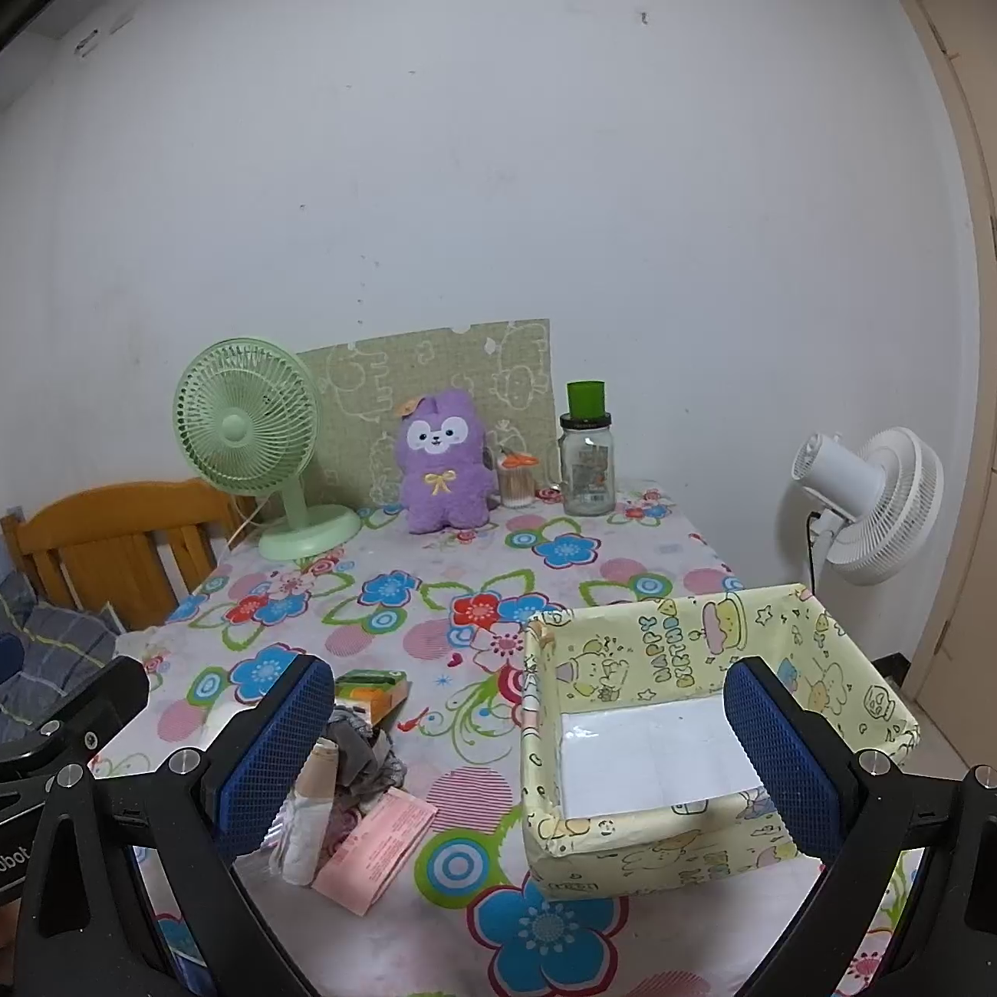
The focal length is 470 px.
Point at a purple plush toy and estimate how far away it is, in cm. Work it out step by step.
Position in the image: (439, 448)
Edges: (399, 466), (483, 456)
Size in the image = √((483 - 399)² + (466 - 456)²) = 85 px
Real size ≈ 12.4 cm
Depth = focal length · real size / size in the image = 470 · 12.4 / 85 = 68.6 cm
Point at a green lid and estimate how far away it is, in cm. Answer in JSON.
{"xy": [584, 393], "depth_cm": 61.7}
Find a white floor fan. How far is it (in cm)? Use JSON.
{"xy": [878, 493], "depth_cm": 62.3}
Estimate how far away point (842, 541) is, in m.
0.686
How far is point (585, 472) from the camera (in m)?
0.653
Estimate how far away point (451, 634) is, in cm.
44.5
